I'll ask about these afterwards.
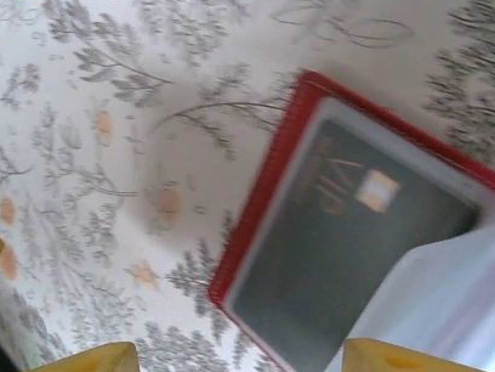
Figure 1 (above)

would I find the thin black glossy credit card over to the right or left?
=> Right
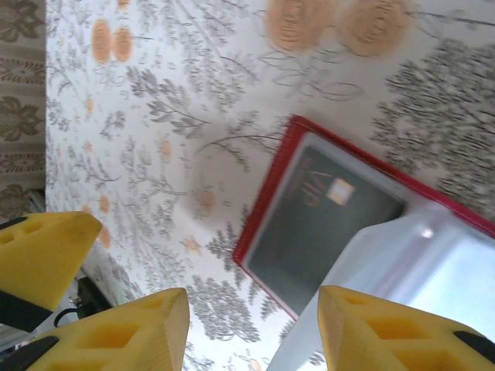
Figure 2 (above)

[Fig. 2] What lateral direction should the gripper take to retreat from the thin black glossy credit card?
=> Left
